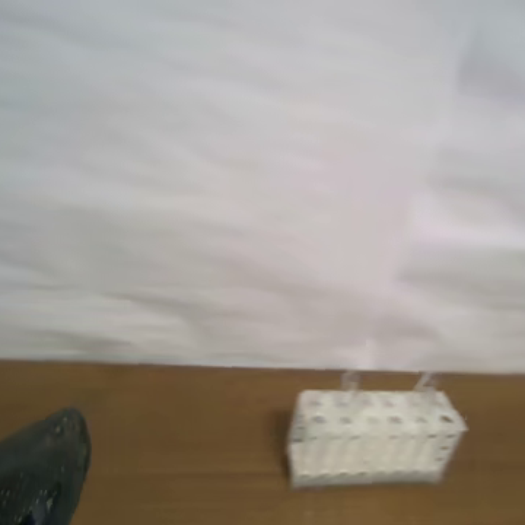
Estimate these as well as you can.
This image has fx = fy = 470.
Determine if the end effector, advanced 200 mm along its pointing direction, would still be short of the white rack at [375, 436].
A) Yes
B) No
-> A)
Is the white rack further left than the gripper is?
A) No
B) Yes
-> A)
